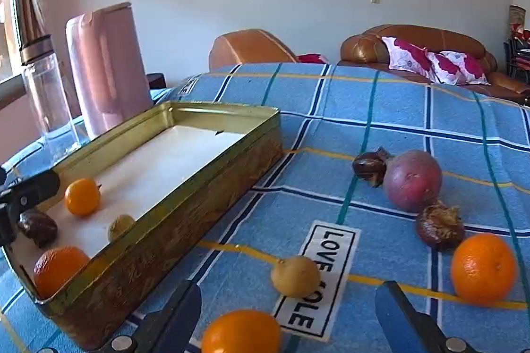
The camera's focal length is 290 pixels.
- Looking at the front of a transparency of this image, is the purple round fruit near (412, 180) on the left or right of the yellowish round fruit near (295, 276)?
A: left
B: right
- B
- If the gold-rimmed rectangular metal tray near (170, 242) were pushed sideways toward the image's middle, would it go right or left?
A: left
B: right
- B
- Pulling a string tight with the purple round fruit near (412, 180) as the anchor and the yellowish round fruit near (295, 276) as the far end, which way does it stretch in the image, left or right?
A: right
B: left
- B
- Which of the yellowish round fruit near (295, 276) or the small round orange citrus fruit near (242, 344) has the larger y coordinate if y increases upward in the image?
A: the small round orange citrus fruit
B: the yellowish round fruit
- B
- Scanning this photo from bottom to top, which do you reach first, the yellowish round fruit near (295, 276) or the small round orange citrus fruit near (242, 344)?
A: the yellowish round fruit
B: the small round orange citrus fruit
- B
